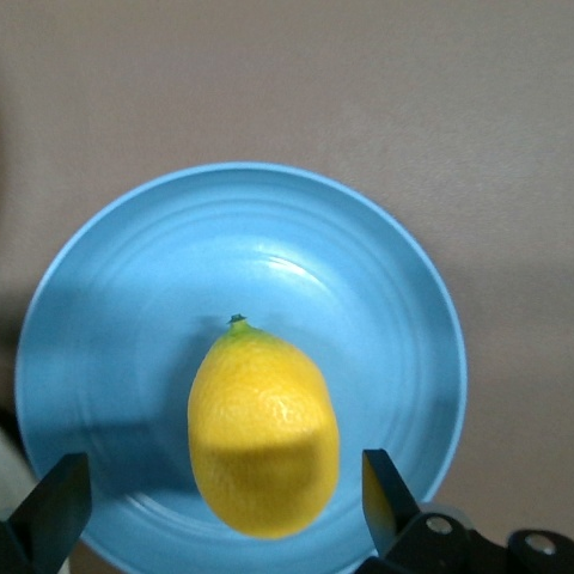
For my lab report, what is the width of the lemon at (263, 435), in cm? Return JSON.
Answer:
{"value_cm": 5.7}
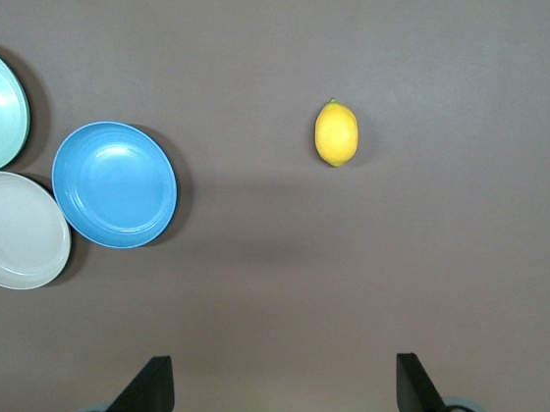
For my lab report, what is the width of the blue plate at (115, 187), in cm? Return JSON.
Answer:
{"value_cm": 19.5}
